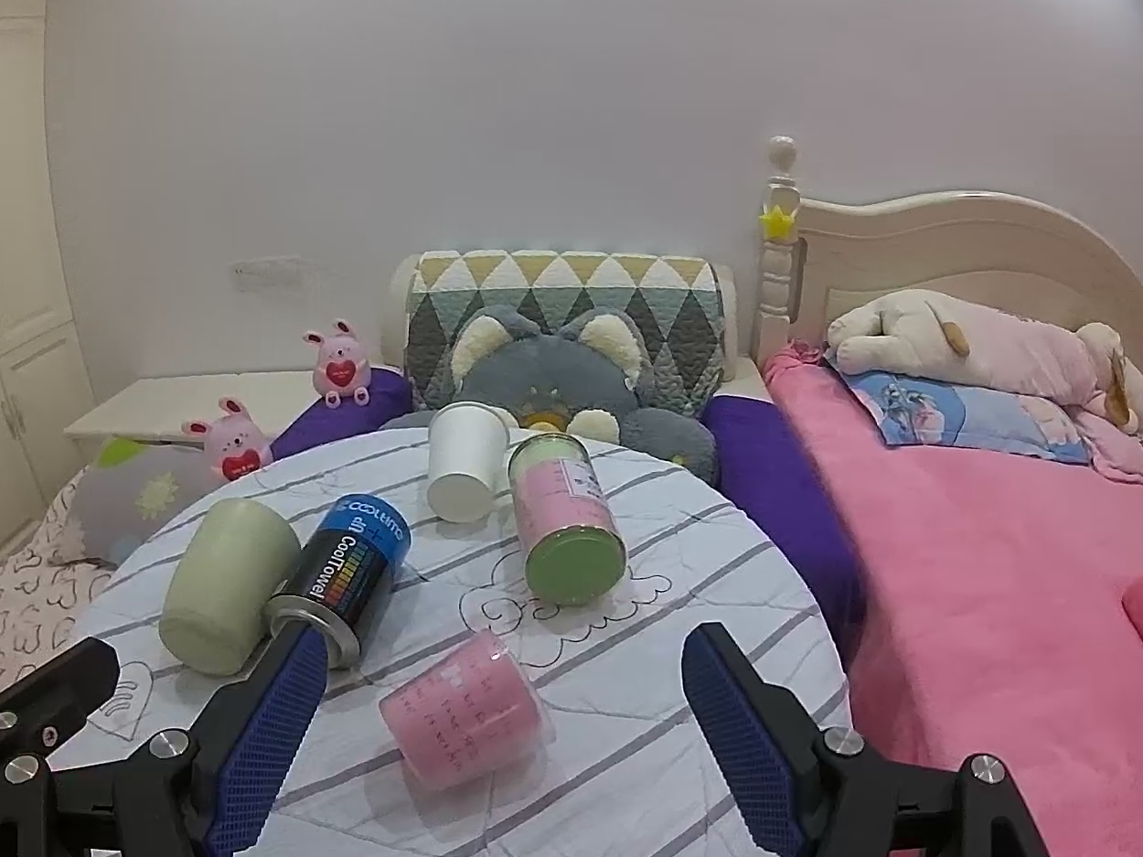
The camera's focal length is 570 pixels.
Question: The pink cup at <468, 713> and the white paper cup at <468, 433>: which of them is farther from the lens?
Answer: The white paper cup.

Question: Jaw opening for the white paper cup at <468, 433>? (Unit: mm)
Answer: 58 millimeters.

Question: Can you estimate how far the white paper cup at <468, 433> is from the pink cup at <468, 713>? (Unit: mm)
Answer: 266 millimeters.

